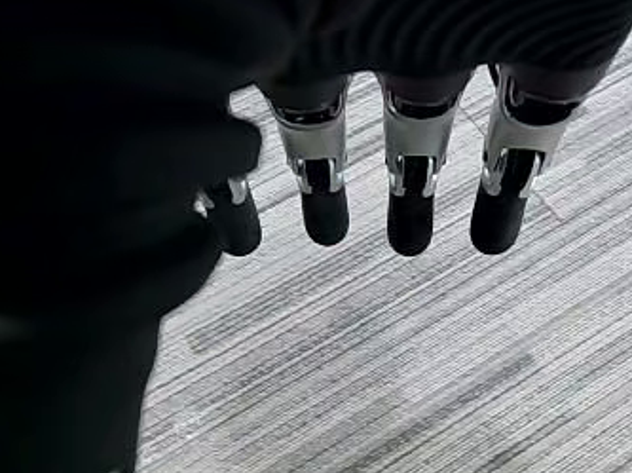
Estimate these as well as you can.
The distance from the camera to the spot at pixel (386, 73) is 100mm.
In this photo, of the spot at pixel (574, 242) and the spot at pixel (610, 454), the more distant one is the spot at pixel (574, 242).
The estimated distance from the spot at pixel (429, 113) to the spot at pixel (382, 308) is 488mm.
As the crow flies, the spot at pixel (574, 242) to the spot at pixel (386, 73) is 589mm.
Looking through the camera, the spot at pixel (591, 42) is about 90mm away.
